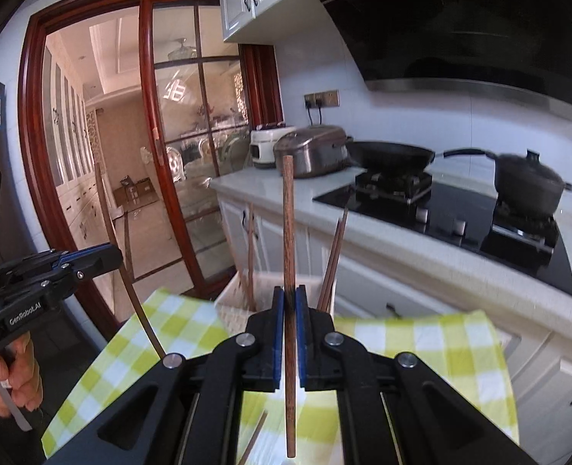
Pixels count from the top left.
the spot at pixel (x=454, y=237) behind the white lattice utensil basket at (x=233, y=301) (depth): 103 millimeters
the spot at pixel (x=158, y=70) range from camera: 985 millimeters
depth of the checked tablecloth at (x=444, y=344): 313 millimeters
depth at the spot at pixel (x=441, y=186): 737 millimeters
the spot at pixel (x=309, y=364) depth: 71 millimeters
